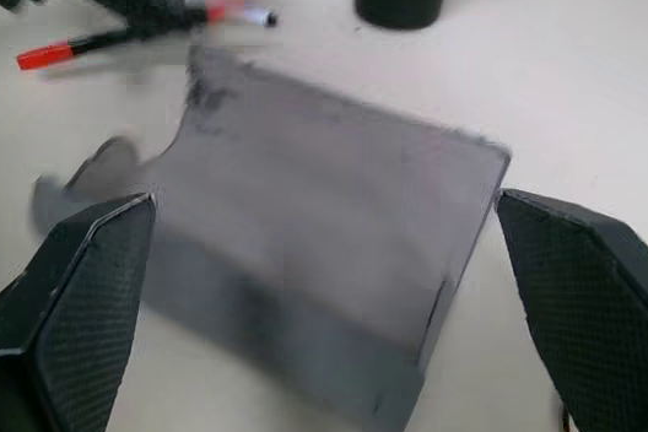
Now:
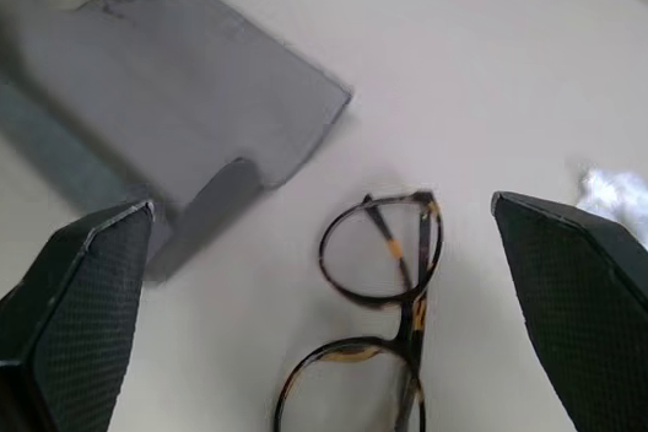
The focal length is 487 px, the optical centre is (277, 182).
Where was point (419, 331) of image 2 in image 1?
out of view
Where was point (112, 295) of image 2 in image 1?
on the gripper
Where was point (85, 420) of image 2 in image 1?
on the gripper
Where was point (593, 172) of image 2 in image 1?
out of view
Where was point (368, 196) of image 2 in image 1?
hidden
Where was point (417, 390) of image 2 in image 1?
out of view
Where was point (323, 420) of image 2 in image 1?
out of view
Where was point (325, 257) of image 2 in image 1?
hidden
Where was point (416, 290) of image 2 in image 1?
out of view
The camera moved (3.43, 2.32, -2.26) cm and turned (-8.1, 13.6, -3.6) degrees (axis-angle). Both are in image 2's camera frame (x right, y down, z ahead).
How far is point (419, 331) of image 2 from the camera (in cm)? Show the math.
Same point in image 1: out of view, so can't triangulate
Depth ≈ 18.2 cm
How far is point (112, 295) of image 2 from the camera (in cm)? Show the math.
Same point in image 1: it moves with the camera, so can't triangulate
Depth ≈ 7.8 cm
